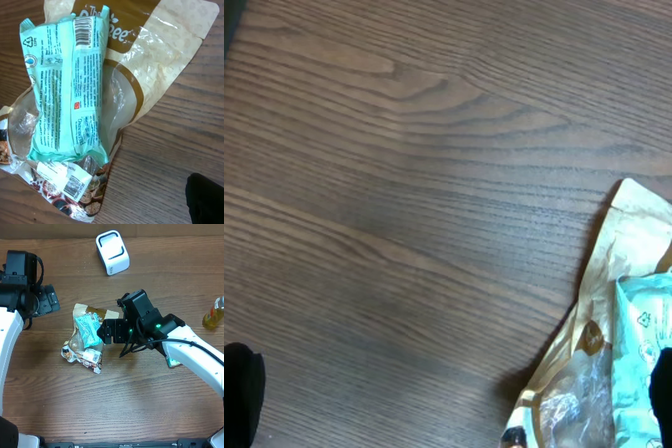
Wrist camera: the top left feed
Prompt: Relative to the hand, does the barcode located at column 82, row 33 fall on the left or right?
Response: Left, that's it.

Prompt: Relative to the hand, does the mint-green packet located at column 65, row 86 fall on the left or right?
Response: Left, that's it.

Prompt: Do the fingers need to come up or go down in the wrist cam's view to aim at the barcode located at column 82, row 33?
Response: Needs to go up.

